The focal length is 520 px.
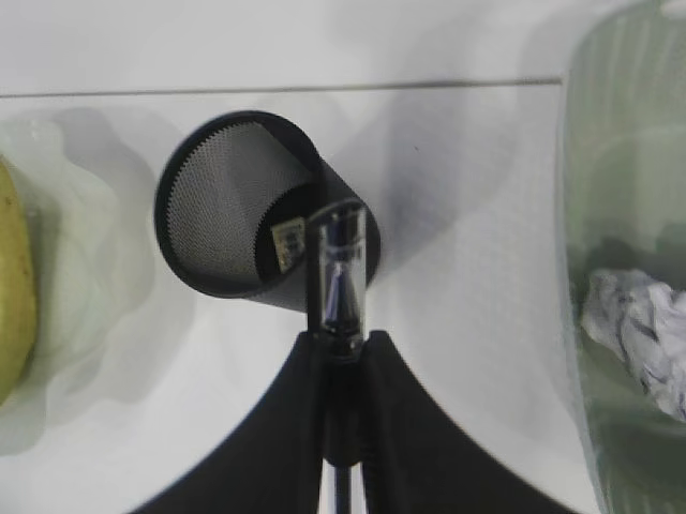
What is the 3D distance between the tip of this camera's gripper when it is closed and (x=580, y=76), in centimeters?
16.5

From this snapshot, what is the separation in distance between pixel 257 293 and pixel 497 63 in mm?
197

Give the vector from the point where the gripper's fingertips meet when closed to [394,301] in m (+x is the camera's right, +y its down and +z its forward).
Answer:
(0.030, 0.012, 0.179)

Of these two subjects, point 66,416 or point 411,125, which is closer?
point 411,125

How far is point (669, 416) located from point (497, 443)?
0.08 m

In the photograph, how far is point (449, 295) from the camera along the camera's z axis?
29.1cm

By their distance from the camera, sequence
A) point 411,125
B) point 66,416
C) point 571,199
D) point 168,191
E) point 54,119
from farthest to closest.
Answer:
point 54,119, point 66,416, point 411,125, point 571,199, point 168,191

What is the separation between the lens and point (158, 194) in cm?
23.6

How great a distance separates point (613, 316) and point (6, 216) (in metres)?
0.37

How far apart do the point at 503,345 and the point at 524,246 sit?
54 mm

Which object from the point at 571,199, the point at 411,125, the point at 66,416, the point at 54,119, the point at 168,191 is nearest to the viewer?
the point at 168,191

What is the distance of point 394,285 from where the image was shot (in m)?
0.30

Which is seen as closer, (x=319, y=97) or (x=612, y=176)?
(x=612, y=176)

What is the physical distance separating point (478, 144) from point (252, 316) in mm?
170

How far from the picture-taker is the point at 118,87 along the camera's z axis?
39.2 cm

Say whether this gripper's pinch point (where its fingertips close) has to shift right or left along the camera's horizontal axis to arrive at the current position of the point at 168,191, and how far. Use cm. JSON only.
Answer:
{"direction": "left", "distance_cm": 7.9}

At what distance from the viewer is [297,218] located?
31.7 cm

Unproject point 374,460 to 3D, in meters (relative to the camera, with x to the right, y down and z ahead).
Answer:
(0.005, 0.038, 0.090)

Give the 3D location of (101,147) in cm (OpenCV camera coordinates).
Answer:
(-17.8, -6.5, 38.7)

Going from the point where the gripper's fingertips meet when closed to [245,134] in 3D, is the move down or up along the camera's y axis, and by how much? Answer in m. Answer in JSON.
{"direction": "up", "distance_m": 0.073}

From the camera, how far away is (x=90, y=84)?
0.40 meters

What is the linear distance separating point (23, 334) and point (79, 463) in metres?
0.09

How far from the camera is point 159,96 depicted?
379 mm

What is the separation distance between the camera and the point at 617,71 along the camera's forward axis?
0.23m

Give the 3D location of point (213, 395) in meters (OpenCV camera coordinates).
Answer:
(-0.080, 0.098, 0.324)

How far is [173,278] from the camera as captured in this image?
34.8 cm

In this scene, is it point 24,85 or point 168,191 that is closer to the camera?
point 168,191
